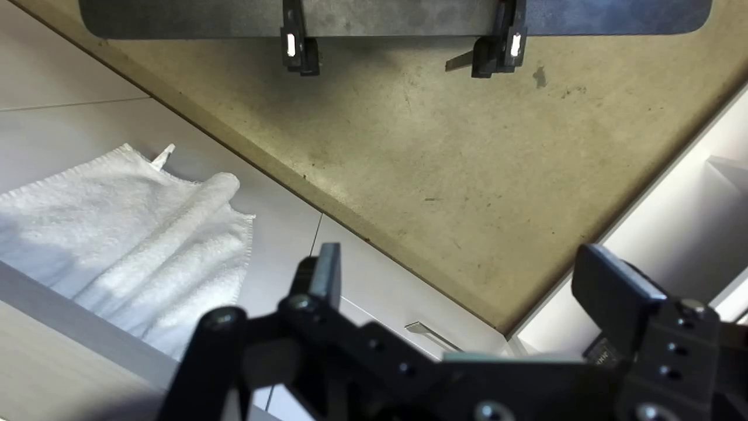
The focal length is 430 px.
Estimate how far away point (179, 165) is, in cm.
91.2
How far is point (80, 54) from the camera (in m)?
1.102
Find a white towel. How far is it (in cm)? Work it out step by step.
Pixel: (128, 235)
Endpoints: (46, 178), (240, 287)
Size in pixels = √((240 - 46)² + (287 - 178)²) = 223 px
Real size ≈ 29.4 cm
Depth = focal length · real size / size in pixels = 430 · 29.4 / 223 = 56.7 cm
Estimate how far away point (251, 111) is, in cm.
126.5
